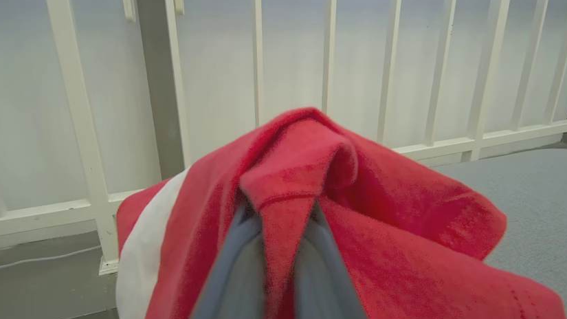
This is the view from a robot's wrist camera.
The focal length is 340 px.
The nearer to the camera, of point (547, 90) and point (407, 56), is point (407, 56).
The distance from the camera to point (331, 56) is 86.9 cm.
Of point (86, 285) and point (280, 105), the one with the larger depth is point (280, 105).
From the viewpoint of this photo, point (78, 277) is 73.2 cm away.
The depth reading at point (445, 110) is 111.0 cm.
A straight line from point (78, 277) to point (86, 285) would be 3.8 cm long.
